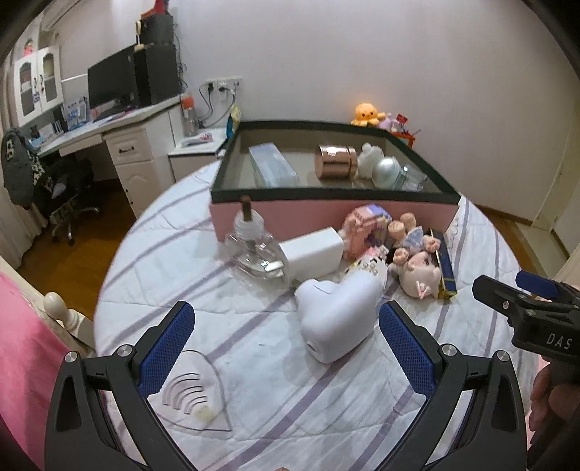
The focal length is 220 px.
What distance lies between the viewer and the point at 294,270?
169 millimetres

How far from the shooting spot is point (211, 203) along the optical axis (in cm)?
19.3

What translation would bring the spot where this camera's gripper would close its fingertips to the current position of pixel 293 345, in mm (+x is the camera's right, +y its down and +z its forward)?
(6, 41, 16)

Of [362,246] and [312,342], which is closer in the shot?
[312,342]

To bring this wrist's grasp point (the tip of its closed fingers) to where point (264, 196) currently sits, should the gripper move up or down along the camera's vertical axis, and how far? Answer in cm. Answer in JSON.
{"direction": "up", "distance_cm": 7.1}

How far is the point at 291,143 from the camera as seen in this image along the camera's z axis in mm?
376

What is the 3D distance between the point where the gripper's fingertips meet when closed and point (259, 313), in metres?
0.04

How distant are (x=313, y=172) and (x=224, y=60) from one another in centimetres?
125.5

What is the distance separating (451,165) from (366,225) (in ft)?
5.84

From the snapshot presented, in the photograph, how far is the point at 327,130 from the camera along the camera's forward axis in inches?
14.39

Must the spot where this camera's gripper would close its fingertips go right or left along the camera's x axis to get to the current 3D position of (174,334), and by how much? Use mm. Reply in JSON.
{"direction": "left", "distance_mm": 47}

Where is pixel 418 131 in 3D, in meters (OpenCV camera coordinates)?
(0.921, -0.737, 1.211)

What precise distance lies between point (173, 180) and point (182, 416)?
131.6 centimetres

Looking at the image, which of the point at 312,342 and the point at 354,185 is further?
the point at 354,185

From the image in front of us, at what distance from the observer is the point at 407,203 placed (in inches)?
7.94

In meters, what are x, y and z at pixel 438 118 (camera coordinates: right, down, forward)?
(1.064, -0.830, 1.106)

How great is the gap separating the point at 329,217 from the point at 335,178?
12.4 centimetres

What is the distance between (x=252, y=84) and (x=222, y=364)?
142.5 centimetres

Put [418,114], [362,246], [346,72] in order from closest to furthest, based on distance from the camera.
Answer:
[362,246]
[346,72]
[418,114]

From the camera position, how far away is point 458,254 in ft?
0.69

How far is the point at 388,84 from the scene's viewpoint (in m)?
1.03

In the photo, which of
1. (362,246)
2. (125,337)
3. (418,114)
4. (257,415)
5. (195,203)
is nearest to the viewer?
(257,415)

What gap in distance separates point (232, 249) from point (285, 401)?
0.434 ft

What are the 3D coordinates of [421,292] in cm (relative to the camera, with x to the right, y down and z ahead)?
(11.1, 4.4, 15.4)

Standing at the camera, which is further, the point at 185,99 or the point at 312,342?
the point at 185,99

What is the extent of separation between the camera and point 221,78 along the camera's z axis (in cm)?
108.1

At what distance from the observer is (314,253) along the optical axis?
0.17 metres
